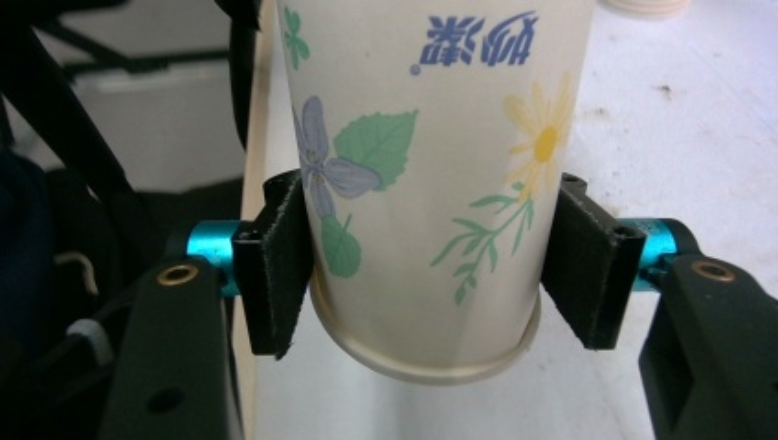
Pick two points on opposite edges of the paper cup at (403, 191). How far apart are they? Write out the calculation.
True span ≈ 5.1 cm
Opposite edges: (305, 191), (556, 191)
Apparent span = 556 - 305 = 251 px
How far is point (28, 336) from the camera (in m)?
0.24
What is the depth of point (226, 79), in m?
1.30
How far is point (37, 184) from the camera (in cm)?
30.2
